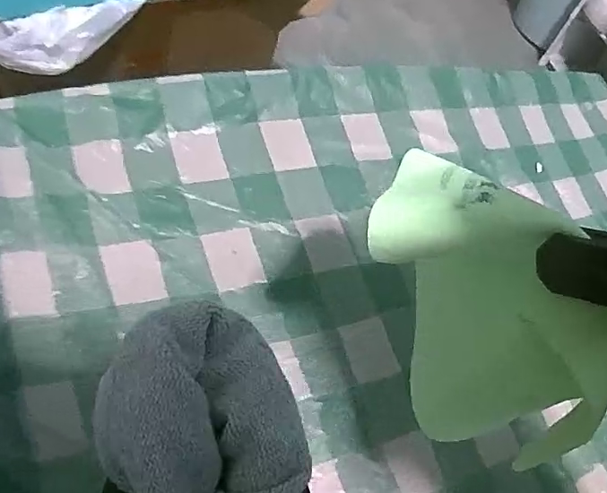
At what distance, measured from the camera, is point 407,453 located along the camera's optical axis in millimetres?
281

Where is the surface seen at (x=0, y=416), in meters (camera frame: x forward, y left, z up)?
(0.209, 0.134, -0.074)

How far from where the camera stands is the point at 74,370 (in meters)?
0.233

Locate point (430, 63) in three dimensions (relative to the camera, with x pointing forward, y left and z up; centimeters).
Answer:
(109.2, -27.5, 38.5)

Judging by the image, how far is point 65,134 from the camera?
0.294 meters

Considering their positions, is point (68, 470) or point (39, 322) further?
point (39, 322)

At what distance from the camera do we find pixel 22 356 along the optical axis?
0.735 feet

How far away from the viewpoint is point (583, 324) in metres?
0.165

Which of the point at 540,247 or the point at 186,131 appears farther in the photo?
the point at 186,131

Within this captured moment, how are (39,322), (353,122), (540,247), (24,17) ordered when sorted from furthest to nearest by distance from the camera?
(24,17) > (353,122) > (39,322) > (540,247)

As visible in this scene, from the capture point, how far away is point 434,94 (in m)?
0.409

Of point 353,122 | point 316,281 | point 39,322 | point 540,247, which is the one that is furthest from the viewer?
point 353,122

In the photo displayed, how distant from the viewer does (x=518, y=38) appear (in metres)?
1.298

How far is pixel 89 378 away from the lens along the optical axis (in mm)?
235

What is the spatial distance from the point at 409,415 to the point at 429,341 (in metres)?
0.104

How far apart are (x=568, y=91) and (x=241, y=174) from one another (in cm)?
35.2

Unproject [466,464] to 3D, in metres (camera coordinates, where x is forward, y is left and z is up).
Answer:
(0.287, -0.097, -0.119)

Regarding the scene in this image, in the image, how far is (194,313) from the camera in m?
0.102

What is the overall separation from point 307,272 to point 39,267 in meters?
0.148

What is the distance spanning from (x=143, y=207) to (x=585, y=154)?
0.392 meters

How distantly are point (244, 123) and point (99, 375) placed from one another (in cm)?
18.4

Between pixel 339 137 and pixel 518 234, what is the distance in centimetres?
21.1
